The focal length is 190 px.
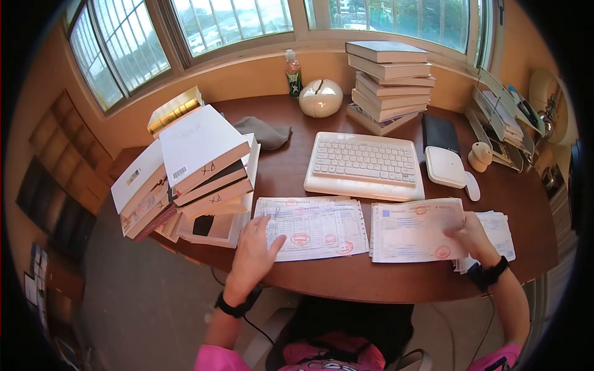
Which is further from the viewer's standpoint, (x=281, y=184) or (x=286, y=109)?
(x=286, y=109)

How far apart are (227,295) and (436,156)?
0.62 meters

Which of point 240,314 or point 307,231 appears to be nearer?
point 240,314

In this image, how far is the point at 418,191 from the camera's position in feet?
1.38

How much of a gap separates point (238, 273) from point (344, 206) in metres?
0.29

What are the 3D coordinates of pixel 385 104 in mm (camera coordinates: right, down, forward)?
(281, -254, 494)

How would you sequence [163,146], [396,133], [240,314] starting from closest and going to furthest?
[240,314] < [163,146] < [396,133]

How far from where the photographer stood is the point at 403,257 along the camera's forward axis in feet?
1.15

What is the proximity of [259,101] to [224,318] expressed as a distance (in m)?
0.85

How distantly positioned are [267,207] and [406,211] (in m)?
0.35

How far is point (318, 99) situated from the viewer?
0.63 m

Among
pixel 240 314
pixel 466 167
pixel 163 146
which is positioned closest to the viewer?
pixel 240 314

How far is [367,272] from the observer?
1.159 ft

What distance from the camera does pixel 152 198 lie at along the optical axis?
39.9 cm

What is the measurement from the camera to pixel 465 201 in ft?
1.24

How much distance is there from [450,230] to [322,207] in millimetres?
315

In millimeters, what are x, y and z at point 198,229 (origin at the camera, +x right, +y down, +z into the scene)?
(-217, 97, 389)

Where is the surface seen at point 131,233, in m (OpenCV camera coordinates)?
(-0.423, 0.121, 0.350)

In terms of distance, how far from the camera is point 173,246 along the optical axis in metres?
0.50

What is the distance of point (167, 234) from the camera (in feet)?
1.43

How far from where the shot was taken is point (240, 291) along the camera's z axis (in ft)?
0.92

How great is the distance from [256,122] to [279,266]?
468mm

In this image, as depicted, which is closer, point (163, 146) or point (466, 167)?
point (163, 146)
